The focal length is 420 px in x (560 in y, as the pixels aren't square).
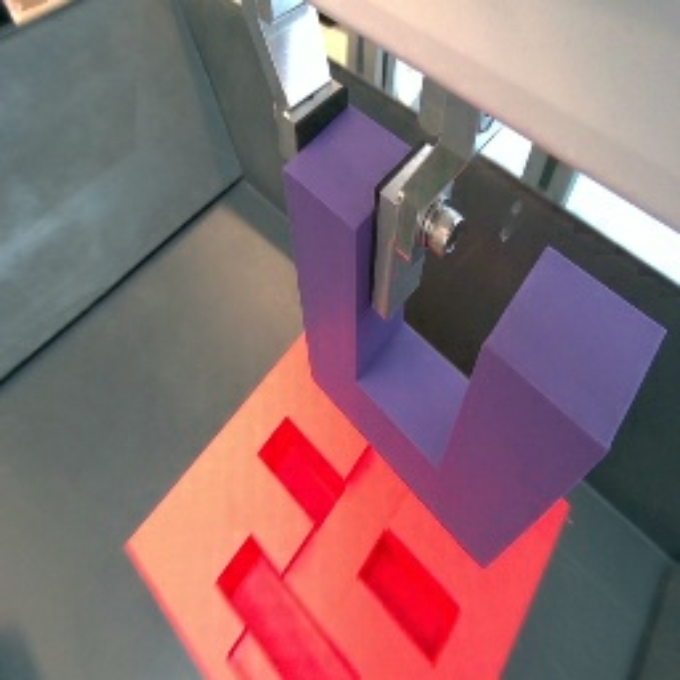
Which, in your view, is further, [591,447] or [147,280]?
[147,280]

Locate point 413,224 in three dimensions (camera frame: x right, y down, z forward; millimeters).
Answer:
(22, -24, 114)

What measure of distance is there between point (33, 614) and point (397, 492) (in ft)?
0.96

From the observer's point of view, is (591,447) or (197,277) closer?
(591,447)

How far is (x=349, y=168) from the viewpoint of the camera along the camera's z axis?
0.426ft

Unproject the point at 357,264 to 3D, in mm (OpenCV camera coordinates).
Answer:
(8, -17, 128)

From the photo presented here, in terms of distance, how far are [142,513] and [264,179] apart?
0.31 m

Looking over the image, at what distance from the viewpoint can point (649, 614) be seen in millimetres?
322

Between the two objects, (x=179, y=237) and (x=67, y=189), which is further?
(x=179, y=237)

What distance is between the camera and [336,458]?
1.055 ft

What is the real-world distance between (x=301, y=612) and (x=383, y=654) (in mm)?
78

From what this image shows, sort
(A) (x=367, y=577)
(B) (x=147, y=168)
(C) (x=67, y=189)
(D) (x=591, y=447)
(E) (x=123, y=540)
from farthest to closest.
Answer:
(B) (x=147, y=168)
(C) (x=67, y=189)
(E) (x=123, y=540)
(A) (x=367, y=577)
(D) (x=591, y=447)

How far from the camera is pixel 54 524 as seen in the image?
0.35 m

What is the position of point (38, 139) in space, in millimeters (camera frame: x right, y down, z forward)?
(-305, -156, 426)

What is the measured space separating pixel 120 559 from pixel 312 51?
1.112 feet

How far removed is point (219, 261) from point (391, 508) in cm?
29.3

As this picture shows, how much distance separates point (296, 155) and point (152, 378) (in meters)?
0.34

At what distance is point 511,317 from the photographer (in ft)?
0.35

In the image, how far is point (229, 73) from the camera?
1.565ft

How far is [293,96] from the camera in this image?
130 mm

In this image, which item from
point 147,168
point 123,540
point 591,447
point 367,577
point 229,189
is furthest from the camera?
point 229,189

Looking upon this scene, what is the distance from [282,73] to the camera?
12.5 centimetres

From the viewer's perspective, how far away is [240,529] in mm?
299
